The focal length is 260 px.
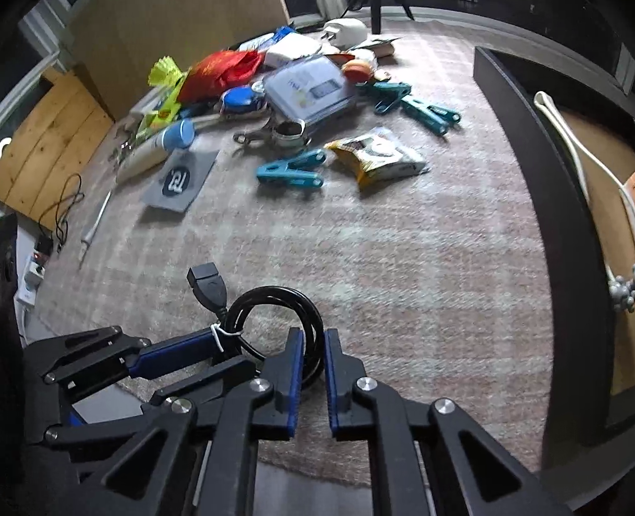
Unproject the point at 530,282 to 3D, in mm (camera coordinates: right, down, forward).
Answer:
(133, 13, 119)

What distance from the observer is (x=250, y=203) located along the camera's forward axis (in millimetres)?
193

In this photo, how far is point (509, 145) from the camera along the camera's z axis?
0.525 ft

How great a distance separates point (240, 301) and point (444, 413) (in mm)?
107

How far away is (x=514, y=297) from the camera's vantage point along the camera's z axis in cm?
11.9

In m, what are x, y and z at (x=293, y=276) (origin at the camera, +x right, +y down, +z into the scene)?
(-0.015, 0.011, 0.159)

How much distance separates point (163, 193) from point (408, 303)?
0.793 feet

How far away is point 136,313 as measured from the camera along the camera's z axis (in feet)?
0.593

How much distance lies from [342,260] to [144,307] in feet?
0.557

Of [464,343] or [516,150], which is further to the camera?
[516,150]

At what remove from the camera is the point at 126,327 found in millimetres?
178

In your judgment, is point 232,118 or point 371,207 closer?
point 371,207

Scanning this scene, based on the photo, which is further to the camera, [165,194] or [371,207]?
[165,194]

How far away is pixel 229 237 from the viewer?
184 millimetres

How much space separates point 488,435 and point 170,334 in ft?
0.647

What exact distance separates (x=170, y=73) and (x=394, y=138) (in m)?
0.400

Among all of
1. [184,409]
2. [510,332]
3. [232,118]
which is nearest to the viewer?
[184,409]

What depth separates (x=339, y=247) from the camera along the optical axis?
15.9 centimetres

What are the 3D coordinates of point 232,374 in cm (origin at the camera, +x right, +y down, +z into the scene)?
(-3.7, 5.1, 9.9)

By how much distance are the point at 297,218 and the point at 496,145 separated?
0.590 ft

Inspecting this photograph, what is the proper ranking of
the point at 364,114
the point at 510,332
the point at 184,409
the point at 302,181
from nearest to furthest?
1. the point at 184,409
2. the point at 510,332
3. the point at 302,181
4. the point at 364,114

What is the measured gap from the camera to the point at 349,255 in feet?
0.511

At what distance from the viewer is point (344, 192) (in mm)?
175
